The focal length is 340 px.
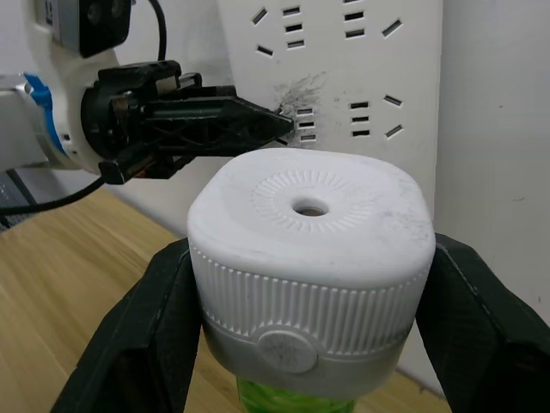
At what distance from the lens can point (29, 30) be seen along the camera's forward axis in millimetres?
150

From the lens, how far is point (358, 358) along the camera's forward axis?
71 millimetres

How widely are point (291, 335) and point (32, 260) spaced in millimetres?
575

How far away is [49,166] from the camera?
0.674 ft

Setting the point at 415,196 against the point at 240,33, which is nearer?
the point at 415,196

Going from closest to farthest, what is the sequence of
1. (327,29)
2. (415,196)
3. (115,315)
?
(115,315) < (415,196) < (327,29)

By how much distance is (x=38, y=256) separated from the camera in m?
0.505

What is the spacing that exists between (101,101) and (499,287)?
0.596 ft

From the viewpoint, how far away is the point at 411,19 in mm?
133

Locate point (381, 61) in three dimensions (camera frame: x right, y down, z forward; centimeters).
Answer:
(4.6, -6.4, 14.4)

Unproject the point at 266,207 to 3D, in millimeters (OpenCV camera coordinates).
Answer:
(-2, 0, 80)

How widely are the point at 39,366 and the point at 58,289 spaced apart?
0.111 m

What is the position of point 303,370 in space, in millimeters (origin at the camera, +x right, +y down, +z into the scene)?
(6, 35, 72)

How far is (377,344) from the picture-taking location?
70mm

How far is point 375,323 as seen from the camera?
67 mm

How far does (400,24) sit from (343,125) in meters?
0.048

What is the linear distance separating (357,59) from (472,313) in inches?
4.66

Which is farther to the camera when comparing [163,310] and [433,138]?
[433,138]

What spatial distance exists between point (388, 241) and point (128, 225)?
542 millimetres

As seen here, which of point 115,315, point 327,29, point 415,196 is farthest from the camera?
point 327,29

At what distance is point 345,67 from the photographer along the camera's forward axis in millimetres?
149

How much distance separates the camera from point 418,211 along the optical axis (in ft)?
0.256

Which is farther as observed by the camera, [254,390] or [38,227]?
[38,227]
